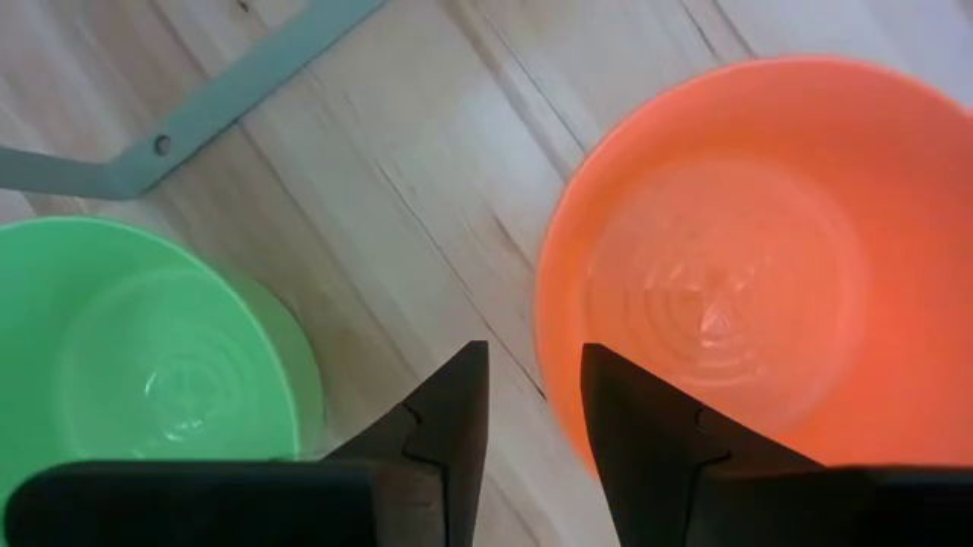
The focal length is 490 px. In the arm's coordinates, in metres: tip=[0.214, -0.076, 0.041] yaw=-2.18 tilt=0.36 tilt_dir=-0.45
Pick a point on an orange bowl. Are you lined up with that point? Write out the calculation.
Orange bowl: pixel (757, 249)
Where the gripper would land: (530, 330)
Gap right in the image ≈ 0.072 m
Gap up in the image ≈ 0.027 m
Image right, in the arm's axes = (cos(yaw), sin(yaw)) = (cos(-2.18), sin(-2.18)) = (-0.572, -0.820)
Image up, in the arm's axes = (-sin(yaw), cos(yaw)) = (0.820, -0.572)
Move = gap right * image right + gap up * image up = 0.072 * (-0.572, -0.820) + 0.027 * (0.820, -0.572) = (-0.019, -0.074) m
Target = tip + move = (0.214, -0.076) + (-0.019, -0.074) = (0.195, -0.150) m
Length of the move = sqrt((-0.019)^2 + (-0.074)^2) = 0.076 m
Lined up (within 0.02 m)? 0.076 >= 0.02, so no
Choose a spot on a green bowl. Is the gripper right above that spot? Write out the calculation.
Green bowl: pixel (160, 369)
Where the gripper would land: (530, 330)
Gap right in the image ≈ -0.132 m
Gap up in the image ≈ -0.015 m
Image right, in the arm's axes = (cos(yaw), sin(yaw)) = (cos(-2.18), sin(-2.18)) = (-0.572, -0.820)
Image up, in the arm's axes = (-sin(yaw), cos(yaw)) = (0.820, -0.572)
Move = gap right * image right + gap up * image up = -0.132 * (-0.572, -0.820) + (-0.015) * (0.820, -0.572) = (0.063, 0.117) m
Target = tip + move = (0.214, -0.076) + (0.063, 0.117) = (0.277, 0.041) m
Length of the move = sqrt(0.063^2 + 0.117^2) = 0.133 m
Lined up (within 0.02 m)? 0.133 >= 0.02, so no
